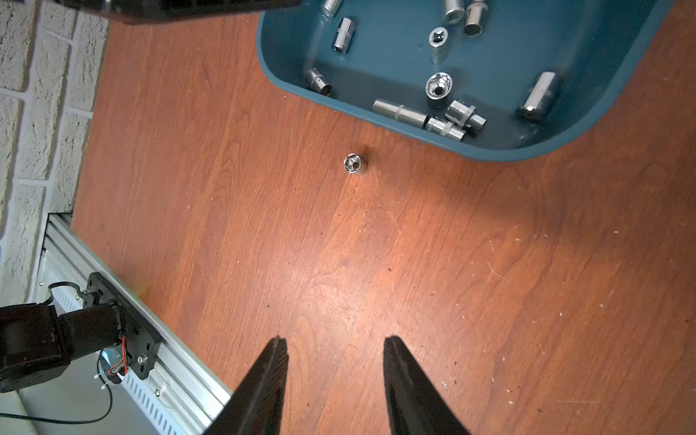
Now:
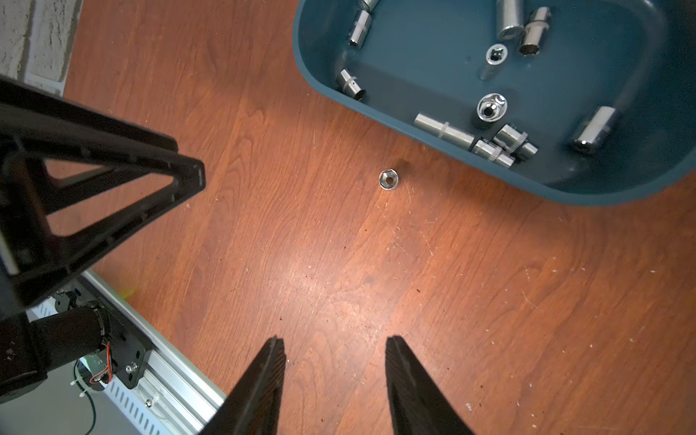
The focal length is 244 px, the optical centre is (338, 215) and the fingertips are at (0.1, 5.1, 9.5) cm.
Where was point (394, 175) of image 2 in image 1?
[358, 159]
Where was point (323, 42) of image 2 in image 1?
[289, 46]
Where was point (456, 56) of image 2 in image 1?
[409, 45]
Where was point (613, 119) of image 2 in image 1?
[554, 84]
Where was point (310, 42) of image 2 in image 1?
[274, 48]
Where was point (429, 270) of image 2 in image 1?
[398, 249]
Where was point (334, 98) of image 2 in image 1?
[301, 94]
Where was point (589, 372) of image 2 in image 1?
[561, 342]
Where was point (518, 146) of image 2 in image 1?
[466, 119]
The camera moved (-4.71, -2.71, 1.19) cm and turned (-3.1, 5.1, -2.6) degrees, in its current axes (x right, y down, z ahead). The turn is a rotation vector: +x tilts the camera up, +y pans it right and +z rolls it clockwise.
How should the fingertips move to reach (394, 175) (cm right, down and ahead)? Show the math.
Same point in image 1: (358, 159)
Lens distortion: small
Without the rotation = (358, 159) rotated by (3.1, -5.1, 2.6) degrees = (339, 146)
Disparity in x = 339 - 394 = -55 px
Pixels from centre = 339 - 338 = 1 px
Depth = (focal length * move right - pixels from centre * move ahead) / disparity = (244 * (-4.71) - 1 * 1.19) / (-55) = (-1149.24 - 1.19) / (-55) = -1150.43 / (-55) = 20.9 cm
Right of the camera: about 4.8 cm
Down from the camera: about -3.2 cm
From the fingertips = (right, down, depth) - fingertips = (4.8, -3.2, 20.9) - (0.1, 5.1, 9.5) = (4.7, -8.3, 11.4) cm
Between the fingers? no
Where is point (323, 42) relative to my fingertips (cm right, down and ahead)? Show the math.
Same point in image 1: (289, 46)
Lens distortion: small
Without the rotation = (289, 46) rotated by (3.1, -5.1, 2.6) degrees = (272, 19)
Disparity in x = 272 - 323 = -51 px
Pixels from centre = 272 - 338 = -66 px
Depth = (focal length * move right - pixels from centre * move ahead) / disparity = (244 * (-4.71) - (-66) * 1.19) / (-51) = (-1149.24 - (-78.54)) / (-51) = -1070.7 / (-51) = 21.0 cm
Right of the camera: about -1.3 cm
Down from the camera: about -13.9 cm
From the fingertips = (right, down, depth) - fingertips = (-1.3, -13.9, 21.0) - (0.1, 5.1, 9.5) = (-1.4, -19.0, 11.5) cm
Between the fingers? no
